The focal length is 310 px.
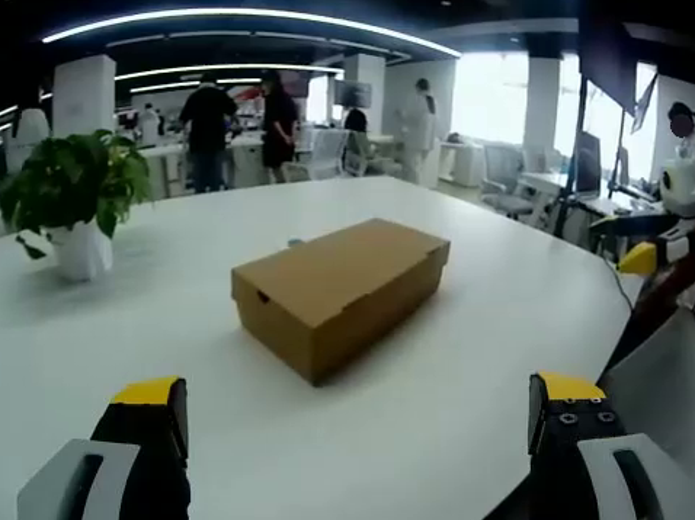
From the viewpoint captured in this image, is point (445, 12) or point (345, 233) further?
point (445, 12)

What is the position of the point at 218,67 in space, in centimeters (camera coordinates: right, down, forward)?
(-273.9, -396.5, 508.6)

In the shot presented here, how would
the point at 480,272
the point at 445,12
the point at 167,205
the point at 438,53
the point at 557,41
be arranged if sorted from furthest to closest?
the point at 438,53 > the point at 445,12 > the point at 557,41 > the point at 167,205 > the point at 480,272

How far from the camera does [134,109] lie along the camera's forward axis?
14.855ft

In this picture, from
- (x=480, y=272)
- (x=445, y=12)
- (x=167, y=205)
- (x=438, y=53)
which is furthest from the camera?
(x=438, y=53)

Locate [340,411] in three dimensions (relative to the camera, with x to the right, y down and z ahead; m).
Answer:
(-0.008, 0.159, 0.294)

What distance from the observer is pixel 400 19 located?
382.4 centimetres

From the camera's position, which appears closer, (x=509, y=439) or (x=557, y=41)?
(x=509, y=439)

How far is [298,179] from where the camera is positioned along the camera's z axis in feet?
9.111

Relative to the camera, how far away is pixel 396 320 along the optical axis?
16.73 inches

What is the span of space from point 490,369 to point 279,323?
26.3 centimetres

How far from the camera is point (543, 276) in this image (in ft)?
1.842

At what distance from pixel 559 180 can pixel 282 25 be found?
15.485 feet

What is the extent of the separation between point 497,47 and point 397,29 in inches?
70.17

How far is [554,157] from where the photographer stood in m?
3.318

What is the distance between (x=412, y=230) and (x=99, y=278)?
0.628 meters

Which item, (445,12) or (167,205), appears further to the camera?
(445,12)

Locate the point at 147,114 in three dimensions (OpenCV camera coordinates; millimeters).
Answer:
(-3685, -2590, 4260)

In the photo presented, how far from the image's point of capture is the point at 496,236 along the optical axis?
0.773 metres

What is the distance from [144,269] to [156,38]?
5308 millimetres

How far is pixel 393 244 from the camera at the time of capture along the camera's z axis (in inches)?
18.04

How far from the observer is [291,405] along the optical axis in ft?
0.971

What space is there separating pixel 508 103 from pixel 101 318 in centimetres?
563.7
